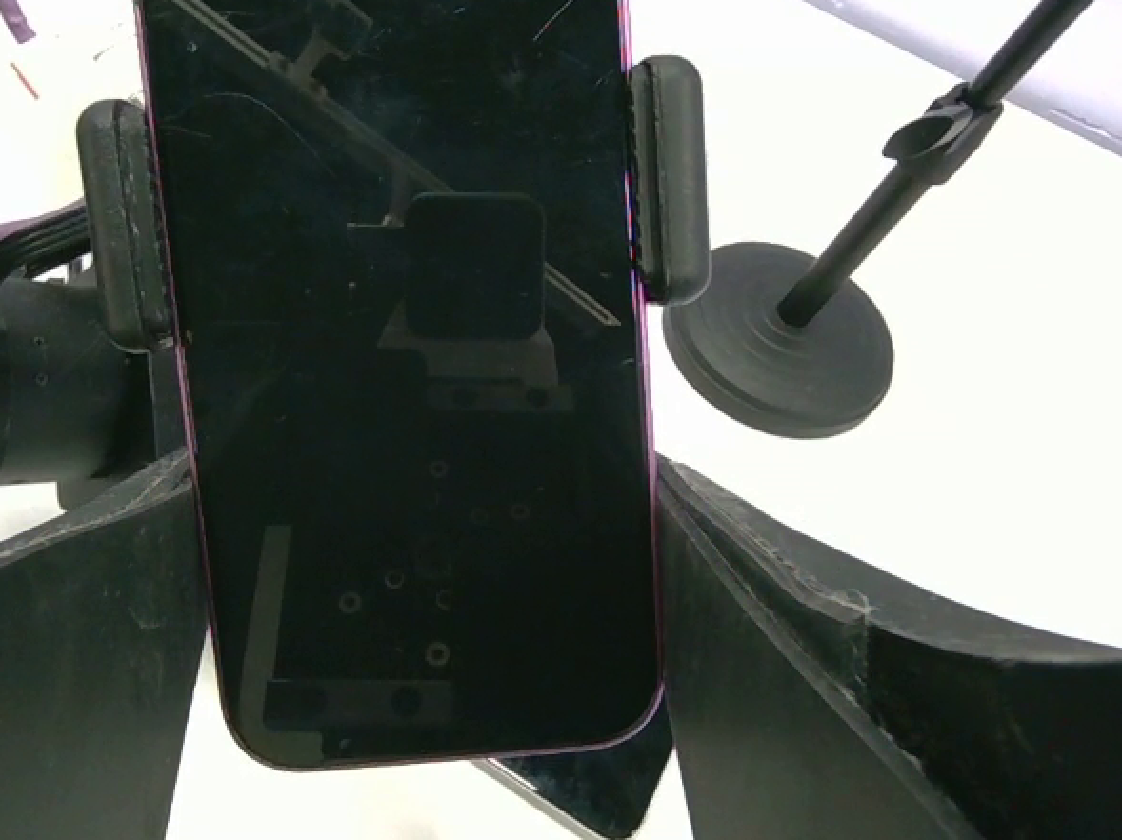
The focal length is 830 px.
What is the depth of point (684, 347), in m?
0.388
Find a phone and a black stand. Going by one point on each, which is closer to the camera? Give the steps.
Phone: at (389, 60), depth ≈ 11.1 cm
Black stand: at (781, 340), depth ≈ 38.6 cm
Depths: 11.1 < 38.6
Closer: phone
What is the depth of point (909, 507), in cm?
36.2
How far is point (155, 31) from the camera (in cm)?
11.0
